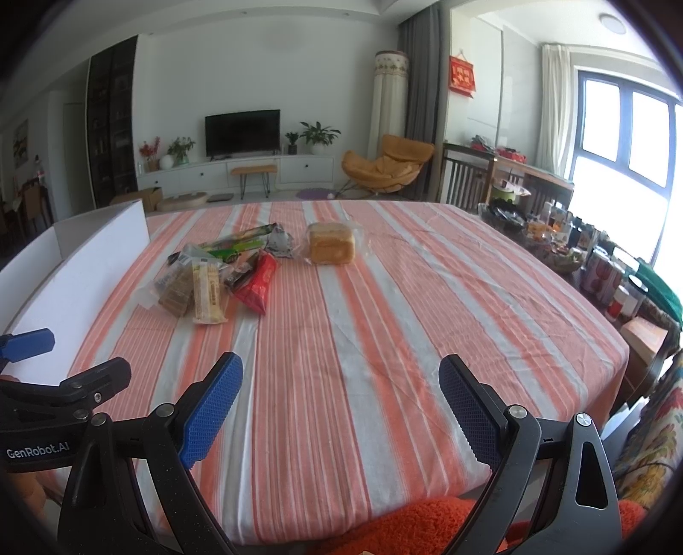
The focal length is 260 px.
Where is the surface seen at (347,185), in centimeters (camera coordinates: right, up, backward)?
(10.4, 102.1, -265.4)

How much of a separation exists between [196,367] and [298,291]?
169mm

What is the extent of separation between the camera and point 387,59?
2.05 m

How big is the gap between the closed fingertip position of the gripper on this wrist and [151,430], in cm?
9.4

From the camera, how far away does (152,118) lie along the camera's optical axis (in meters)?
2.04

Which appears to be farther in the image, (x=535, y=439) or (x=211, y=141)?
(x=211, y=141)

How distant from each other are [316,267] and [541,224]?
0.83m

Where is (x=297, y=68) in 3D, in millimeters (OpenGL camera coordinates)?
(-449, 2361, -2192)

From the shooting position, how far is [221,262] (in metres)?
0.34

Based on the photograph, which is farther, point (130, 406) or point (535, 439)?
point (130, 406)

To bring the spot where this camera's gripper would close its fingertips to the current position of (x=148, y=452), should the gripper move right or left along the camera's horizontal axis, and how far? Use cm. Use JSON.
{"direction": "left", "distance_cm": 5.2}

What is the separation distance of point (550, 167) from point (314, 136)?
9.364ft

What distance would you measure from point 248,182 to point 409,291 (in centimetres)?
269.8

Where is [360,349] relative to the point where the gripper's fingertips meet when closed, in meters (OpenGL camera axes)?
(0.023, -0.034, -0.141)

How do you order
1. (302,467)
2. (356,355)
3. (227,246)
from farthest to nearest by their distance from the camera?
(227,246) → (356,355) → (302,467)

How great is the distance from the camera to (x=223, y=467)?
0.493 feet

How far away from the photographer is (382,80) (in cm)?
221.9

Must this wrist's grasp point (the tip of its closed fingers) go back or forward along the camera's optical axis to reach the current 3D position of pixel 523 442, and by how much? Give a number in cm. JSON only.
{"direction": "back", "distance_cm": 8.0}

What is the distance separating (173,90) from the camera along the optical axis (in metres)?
1.95

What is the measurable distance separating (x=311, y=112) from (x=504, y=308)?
296.1cm

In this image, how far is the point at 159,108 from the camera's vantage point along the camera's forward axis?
6.612 ft

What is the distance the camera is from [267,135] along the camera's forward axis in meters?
2.54

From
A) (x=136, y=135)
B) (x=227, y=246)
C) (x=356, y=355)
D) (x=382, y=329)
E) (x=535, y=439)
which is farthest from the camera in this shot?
(x=136, y=135)

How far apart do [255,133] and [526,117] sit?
3.29 m

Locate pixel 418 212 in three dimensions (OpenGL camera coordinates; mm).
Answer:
(224, 193, -694)

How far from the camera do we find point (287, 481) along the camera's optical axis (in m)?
0.15

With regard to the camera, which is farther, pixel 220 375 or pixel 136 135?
pixel 136 135
